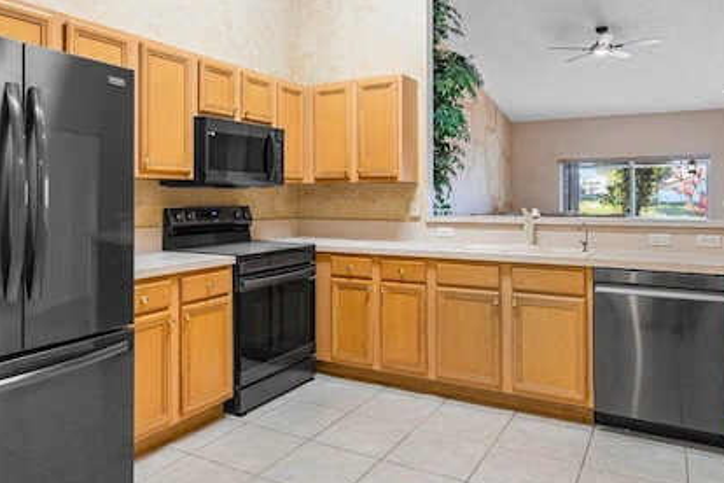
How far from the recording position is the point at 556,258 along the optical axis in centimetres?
320

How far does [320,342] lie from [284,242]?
729 millimetres

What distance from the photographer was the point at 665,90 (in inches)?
355

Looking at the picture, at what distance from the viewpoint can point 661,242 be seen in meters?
3.45

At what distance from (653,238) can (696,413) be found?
1029 mm

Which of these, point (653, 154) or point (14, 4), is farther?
point (653, 154)

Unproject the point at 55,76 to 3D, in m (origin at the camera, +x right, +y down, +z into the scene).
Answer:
(-1.08, -0.58, 1.95)

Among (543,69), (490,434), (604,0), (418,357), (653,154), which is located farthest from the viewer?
(653,154)

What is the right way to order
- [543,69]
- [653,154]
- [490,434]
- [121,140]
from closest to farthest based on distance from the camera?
[121,140]
[490,434]
[543,69]
[653,154]

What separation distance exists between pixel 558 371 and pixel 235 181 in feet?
7.19

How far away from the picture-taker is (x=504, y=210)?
11051 millimetres

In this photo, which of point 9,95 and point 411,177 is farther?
point 411,177

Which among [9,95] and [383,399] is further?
[383,399]

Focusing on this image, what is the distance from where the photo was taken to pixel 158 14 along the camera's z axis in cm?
345

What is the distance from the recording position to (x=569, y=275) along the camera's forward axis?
126 inches

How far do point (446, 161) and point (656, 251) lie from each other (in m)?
1.69

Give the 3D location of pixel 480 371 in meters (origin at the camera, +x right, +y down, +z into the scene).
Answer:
(0.70, 0.76, 3.47)

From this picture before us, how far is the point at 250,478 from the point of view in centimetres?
258

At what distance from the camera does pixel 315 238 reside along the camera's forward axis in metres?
4.39

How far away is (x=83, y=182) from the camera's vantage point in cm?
206

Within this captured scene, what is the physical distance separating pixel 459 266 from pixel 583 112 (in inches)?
331

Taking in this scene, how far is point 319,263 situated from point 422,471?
64.4 inches

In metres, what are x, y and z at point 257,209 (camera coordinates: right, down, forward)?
(-0.79, -0.25, 4.28)
